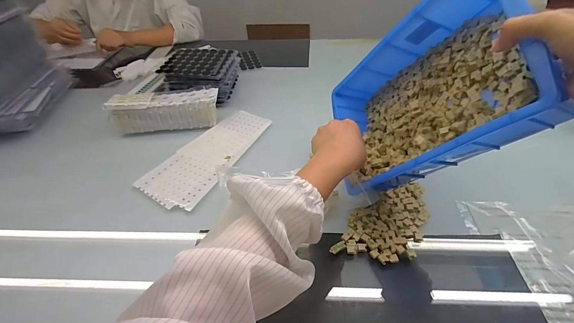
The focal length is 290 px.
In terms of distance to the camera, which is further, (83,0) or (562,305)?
(83,0)

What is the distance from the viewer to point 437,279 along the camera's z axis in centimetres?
107.0

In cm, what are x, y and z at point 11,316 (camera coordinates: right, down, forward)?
(-111.4, 62.6, 115.7)

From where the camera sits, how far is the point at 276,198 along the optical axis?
242 mm

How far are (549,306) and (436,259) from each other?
0.779 m

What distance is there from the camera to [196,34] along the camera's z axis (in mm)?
1043

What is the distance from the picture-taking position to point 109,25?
110.7cm

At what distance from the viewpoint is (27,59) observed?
71.7 cm

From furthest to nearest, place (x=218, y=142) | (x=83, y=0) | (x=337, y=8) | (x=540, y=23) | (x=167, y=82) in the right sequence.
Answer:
(x=337, y=8), (x=83, y=0), (x=167, y=82), (x=218, y=142), (x=540, y=23)

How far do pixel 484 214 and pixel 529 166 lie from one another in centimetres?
14.3

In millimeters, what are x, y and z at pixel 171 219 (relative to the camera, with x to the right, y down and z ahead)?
(-202, 102, 499)

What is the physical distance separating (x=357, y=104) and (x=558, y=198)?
380mm

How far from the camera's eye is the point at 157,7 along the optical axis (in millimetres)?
1058

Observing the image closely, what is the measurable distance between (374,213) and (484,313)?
1.052ft

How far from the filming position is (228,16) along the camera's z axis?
2.052 metres

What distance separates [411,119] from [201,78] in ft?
1.566

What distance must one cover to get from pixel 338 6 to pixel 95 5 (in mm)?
1559

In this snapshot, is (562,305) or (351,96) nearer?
(562,305)

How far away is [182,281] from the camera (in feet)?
0.655

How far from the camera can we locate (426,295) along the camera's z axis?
0.618 metres

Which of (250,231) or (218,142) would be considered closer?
(250,231)

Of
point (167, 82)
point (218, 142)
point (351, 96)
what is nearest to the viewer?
point (351, 96)

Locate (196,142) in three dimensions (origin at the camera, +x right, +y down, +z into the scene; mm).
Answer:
(-195, -40, 620)
